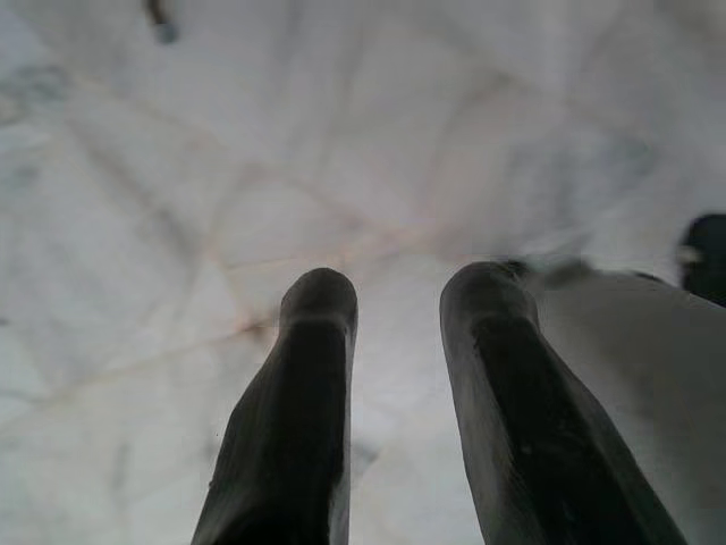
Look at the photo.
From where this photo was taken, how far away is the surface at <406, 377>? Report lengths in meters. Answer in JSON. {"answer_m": 0.618}
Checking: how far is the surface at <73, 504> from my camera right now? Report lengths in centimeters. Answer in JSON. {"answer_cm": 79.4}
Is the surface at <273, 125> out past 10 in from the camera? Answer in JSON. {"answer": true}
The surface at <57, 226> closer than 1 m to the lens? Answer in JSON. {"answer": true}
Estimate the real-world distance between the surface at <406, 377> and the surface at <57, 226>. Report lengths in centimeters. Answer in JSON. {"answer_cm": 58.6}
